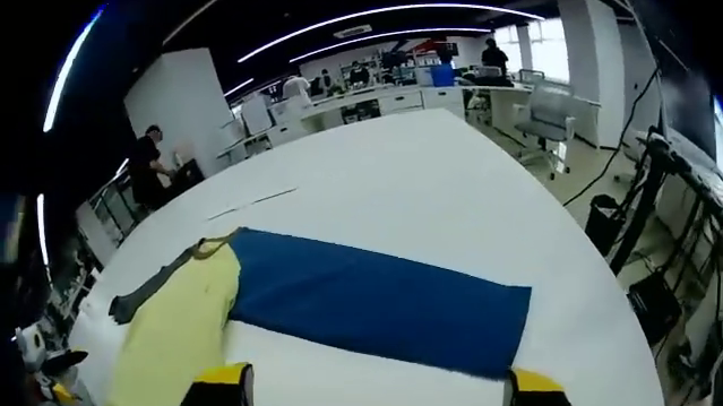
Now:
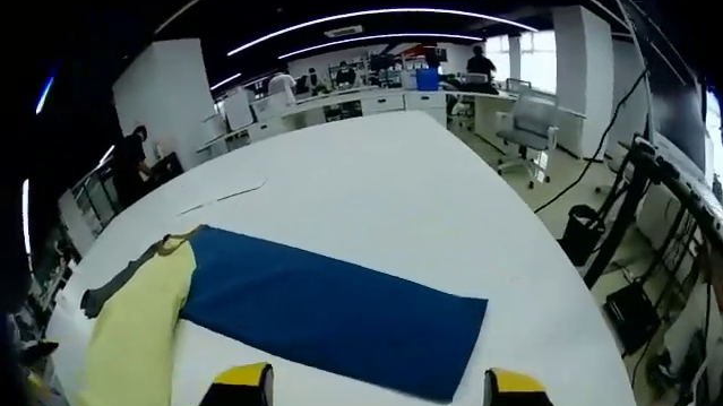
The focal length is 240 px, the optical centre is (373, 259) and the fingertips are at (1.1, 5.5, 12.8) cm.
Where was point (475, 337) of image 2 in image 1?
[523, 321]
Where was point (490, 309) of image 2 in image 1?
[534, 296]
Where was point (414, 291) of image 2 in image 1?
[461, 281]
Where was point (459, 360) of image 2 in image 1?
[510, 342]
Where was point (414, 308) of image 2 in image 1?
[464, 296]
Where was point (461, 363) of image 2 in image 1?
[511, 345]
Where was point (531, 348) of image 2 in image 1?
[562, 337]
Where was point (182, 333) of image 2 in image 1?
[233, 333]
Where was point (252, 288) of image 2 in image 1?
[304, 286]
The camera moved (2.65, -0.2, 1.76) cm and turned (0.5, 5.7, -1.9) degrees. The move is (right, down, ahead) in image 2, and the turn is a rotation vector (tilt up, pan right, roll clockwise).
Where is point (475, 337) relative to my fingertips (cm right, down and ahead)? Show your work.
In image 1: (523, 321)
Lens distortion: too large to triangulate
Depth by eye ~ 16.9 cm
Right of the camera ~ 8.0 cm
Down from the camera ~ 6.1 cm
From the fingertips = (right, down, depth) - fingertips = (8.0, 6.1, 16.9) - (1.1, 5.5, 12.8) = (6.9, 0.6, 4.1) cm
Is that point where the fingertips would close? no
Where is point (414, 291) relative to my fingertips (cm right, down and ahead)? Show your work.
In image 1: (461, 281)
Lens distortion: too large to triangulate
Depth by eye ~ 21.0 cm
Right of the camera = (x - centre x) * depth / focal length = (414 - 373) * 21.0 / 240 = 3.6 cm
Down from the camera = (y - centre y) * depth / focal length = (291 - 259) * 21.0 / 240 = 2.8 cm
From the fingertips = (right, down, depth) - fingertips = (3.6, 2.8, 21.0) - (1.1, 5.5, 12.8) = (2.5, -2.7, 8.2) cm
Is that point where the fingertips would close? no
